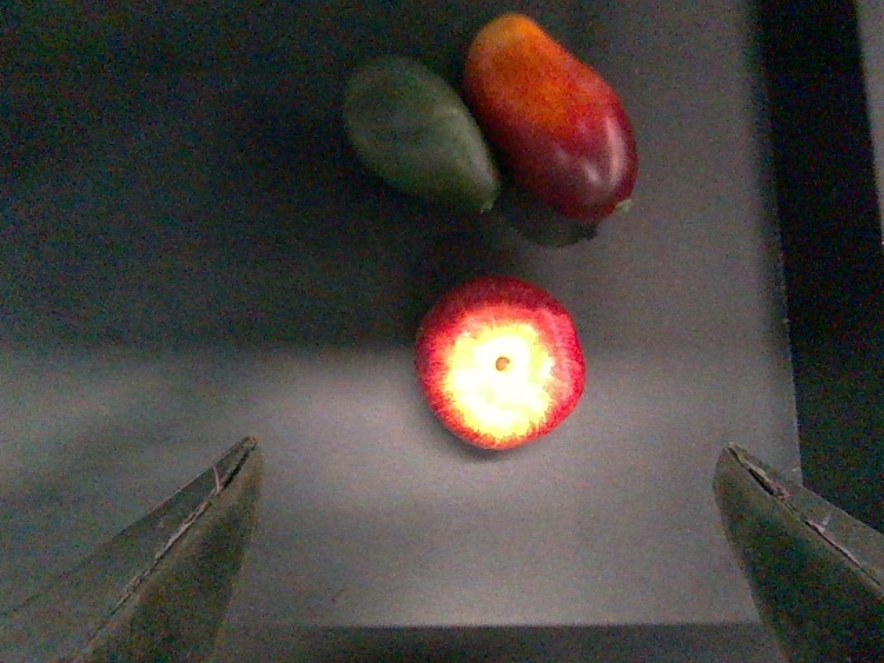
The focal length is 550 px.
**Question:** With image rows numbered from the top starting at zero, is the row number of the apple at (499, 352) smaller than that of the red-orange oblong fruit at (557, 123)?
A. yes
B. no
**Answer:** B. no

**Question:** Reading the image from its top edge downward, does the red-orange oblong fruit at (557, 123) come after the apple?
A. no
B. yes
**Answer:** A. no

